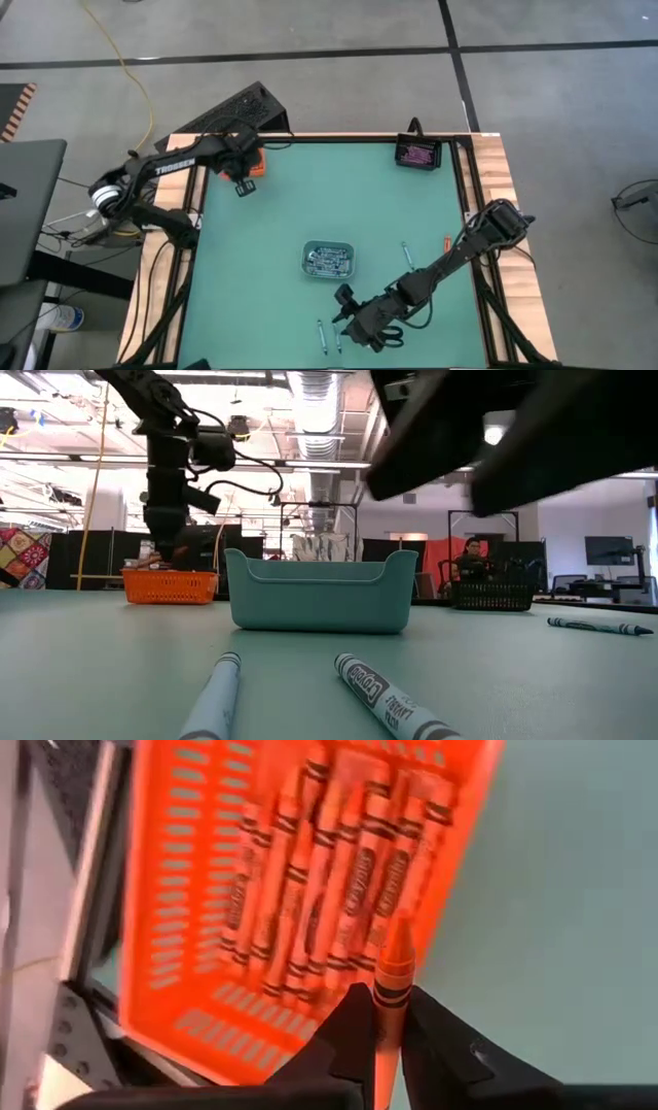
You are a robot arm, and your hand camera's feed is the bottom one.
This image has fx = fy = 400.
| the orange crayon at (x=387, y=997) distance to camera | 9cm |
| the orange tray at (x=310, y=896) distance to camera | 18cm |
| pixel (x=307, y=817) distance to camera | 17cm |
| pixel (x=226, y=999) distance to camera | 19cm |
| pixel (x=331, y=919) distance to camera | 18cm |
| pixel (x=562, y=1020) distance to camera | 15cm |
